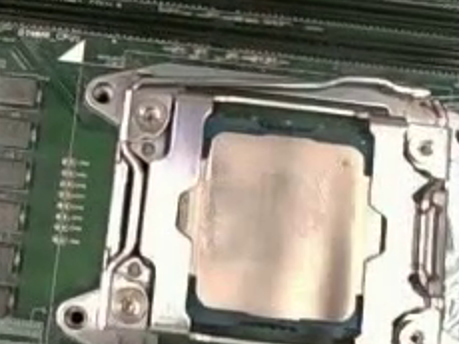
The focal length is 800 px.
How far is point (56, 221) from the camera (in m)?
0.197
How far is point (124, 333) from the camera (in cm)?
19.0
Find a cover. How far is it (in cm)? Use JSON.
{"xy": [150, 195], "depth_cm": 19.4}
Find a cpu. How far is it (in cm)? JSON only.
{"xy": [284, 223], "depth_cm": 19.1}
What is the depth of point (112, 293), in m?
0.191
